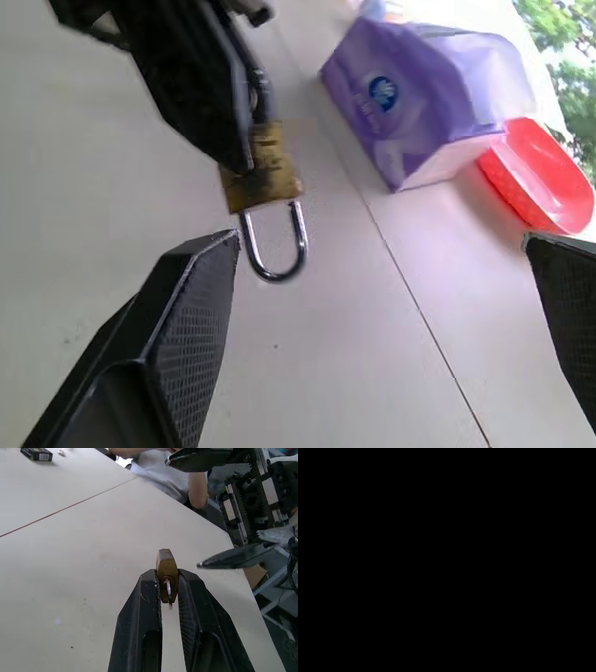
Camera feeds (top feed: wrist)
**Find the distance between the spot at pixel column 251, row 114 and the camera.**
approx. 12.8 cm

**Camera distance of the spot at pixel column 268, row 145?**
approx. 13.0 cm

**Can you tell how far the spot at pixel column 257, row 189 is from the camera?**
approx. 12.8 cm

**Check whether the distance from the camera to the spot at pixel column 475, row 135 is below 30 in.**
yep

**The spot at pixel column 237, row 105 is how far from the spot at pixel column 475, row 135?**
approx. 23.3 cm

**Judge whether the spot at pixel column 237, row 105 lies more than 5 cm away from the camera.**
yep

